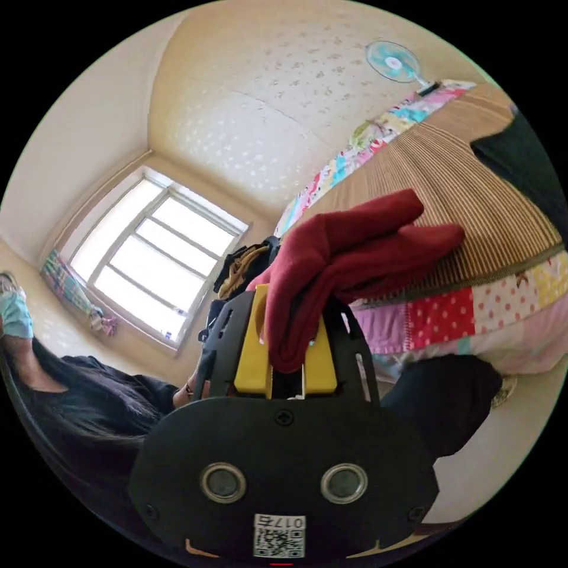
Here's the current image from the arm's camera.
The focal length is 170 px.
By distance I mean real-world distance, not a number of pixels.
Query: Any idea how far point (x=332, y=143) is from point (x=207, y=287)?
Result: My estimate is 2.17 m.
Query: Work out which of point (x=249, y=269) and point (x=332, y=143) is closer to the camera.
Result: It's point (x=249, y=269).
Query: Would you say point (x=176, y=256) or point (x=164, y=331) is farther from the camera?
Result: Looks like point (x=176, y=256).
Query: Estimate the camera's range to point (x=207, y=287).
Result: Maybe 1.99 m.
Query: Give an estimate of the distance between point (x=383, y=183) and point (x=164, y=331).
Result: They're about 2.31 m apart.
